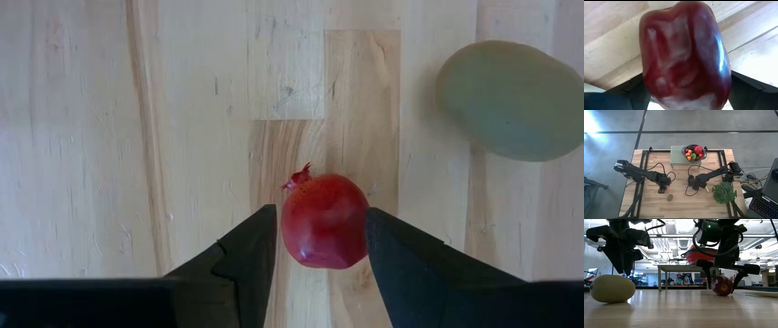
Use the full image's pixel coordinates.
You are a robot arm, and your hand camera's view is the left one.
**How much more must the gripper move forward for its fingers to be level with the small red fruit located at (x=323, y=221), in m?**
0.018 m

